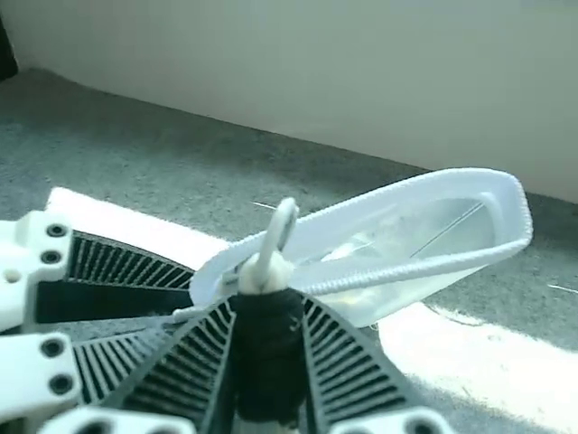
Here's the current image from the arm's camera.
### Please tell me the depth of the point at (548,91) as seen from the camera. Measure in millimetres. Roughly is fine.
422mm

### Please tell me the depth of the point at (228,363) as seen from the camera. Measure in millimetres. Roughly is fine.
99mm

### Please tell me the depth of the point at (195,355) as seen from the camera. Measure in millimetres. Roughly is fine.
96mm

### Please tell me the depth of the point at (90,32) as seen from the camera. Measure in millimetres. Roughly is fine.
558mm

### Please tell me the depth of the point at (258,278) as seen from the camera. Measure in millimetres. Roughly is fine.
114mm

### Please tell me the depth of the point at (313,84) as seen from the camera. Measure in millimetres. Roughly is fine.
487mm

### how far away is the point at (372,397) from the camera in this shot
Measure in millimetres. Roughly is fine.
84mm

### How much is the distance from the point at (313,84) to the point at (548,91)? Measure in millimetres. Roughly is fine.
251mm

